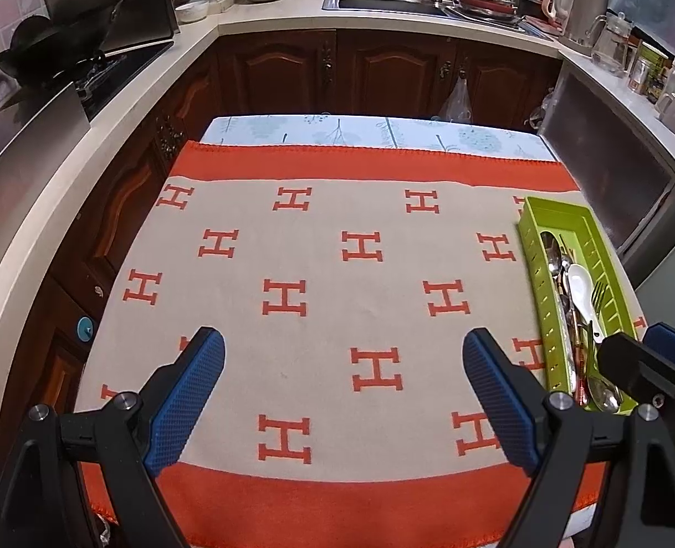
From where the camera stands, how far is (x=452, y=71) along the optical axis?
0.91 meters

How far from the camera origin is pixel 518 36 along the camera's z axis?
30.98 inches

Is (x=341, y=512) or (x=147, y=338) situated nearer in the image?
(x=341, y=512)

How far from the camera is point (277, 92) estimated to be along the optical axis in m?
0.96

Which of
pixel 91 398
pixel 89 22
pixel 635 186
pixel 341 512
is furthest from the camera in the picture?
pixel 635 186

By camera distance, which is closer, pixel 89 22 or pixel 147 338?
pixel 147 338

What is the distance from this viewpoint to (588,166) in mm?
778

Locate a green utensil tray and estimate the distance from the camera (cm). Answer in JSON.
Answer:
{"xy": [535, 222], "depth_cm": 38.8}

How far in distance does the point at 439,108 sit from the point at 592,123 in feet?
1.69

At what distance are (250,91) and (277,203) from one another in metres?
0.71

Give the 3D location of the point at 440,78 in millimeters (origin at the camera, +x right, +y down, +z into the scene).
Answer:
(328, -614, 930)

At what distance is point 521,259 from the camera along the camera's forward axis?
41.2 cm

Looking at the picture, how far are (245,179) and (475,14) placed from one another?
1.06 m

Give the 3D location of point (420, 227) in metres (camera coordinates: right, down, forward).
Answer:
(0.109, -0.060, 0.438)

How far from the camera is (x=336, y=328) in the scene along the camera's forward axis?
14.03 inches

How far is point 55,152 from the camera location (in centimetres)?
36.0

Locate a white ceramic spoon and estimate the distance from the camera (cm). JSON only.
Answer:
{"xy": [584, 287], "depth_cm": 34.9}

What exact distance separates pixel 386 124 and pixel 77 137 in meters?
0.55

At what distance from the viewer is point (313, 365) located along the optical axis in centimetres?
33.2
